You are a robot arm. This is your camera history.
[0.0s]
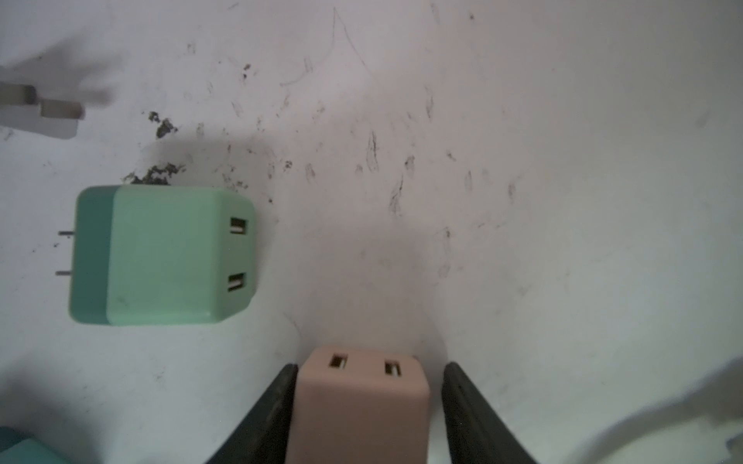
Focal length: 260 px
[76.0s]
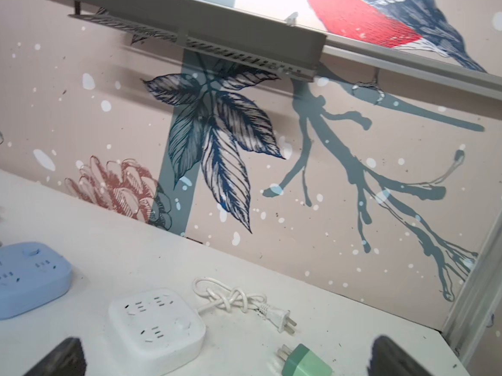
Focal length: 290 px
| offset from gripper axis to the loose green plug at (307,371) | right by 9 cm and down by 24 cm |
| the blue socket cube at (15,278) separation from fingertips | 34 cm |
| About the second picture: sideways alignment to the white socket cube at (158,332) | left by 7 cm |
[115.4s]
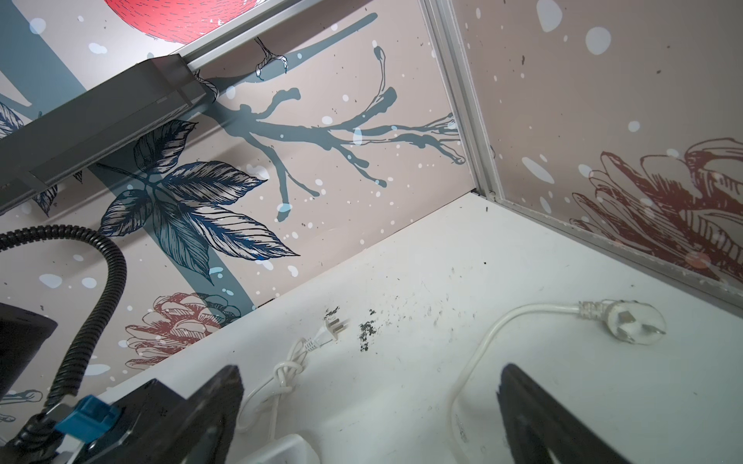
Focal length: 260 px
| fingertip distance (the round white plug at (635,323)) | 23 cm |
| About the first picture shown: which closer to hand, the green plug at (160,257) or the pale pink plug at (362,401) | the pale pink plug |
